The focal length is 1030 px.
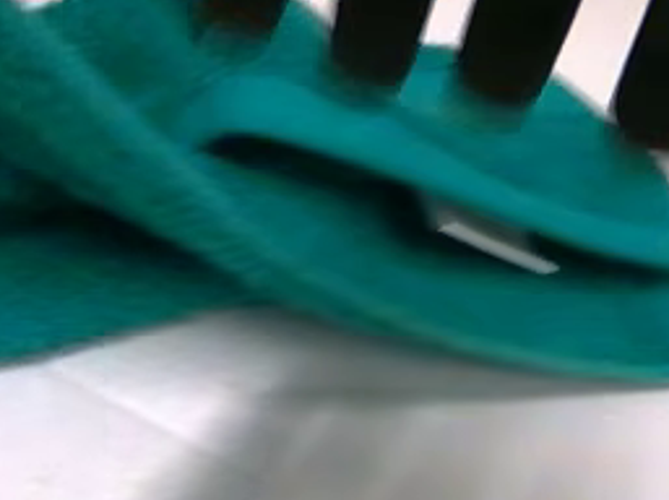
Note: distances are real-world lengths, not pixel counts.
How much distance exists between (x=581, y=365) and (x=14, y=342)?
150mm

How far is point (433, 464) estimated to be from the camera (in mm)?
250

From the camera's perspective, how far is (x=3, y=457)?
221mm

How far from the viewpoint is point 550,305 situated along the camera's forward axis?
300 mm

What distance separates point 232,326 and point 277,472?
0.049 metres

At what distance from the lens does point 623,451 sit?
26.7cm

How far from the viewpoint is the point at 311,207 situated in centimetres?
28.9

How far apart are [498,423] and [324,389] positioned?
46 mm

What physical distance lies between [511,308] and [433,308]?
0.085 feet

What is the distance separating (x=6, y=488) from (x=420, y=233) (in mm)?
143

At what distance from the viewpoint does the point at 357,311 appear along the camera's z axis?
0.271 m

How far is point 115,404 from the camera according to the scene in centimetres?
24.1

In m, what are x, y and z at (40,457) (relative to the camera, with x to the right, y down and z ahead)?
(-0.066, 0.046, 0.224)

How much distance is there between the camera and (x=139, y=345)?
0.848ft

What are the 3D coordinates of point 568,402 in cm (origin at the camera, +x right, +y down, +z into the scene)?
(6.2, 4.1, 27.7)

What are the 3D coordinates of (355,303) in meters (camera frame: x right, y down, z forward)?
(0.005, 0.014, 0.270)

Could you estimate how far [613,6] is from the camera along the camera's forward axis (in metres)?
0.560
